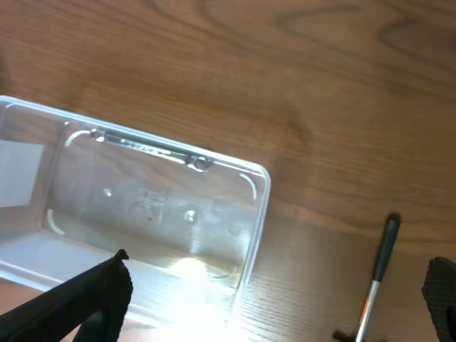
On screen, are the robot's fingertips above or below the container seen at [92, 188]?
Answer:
below
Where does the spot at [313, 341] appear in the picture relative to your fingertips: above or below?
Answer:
below
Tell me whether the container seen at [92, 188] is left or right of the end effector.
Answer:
left
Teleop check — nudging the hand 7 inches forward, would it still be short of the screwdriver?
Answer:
yep
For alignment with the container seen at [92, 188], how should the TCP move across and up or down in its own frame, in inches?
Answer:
9.9 inches to the left, 5.0 inches down
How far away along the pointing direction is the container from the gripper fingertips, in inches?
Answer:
11.8 inches
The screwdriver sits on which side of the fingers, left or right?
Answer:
right
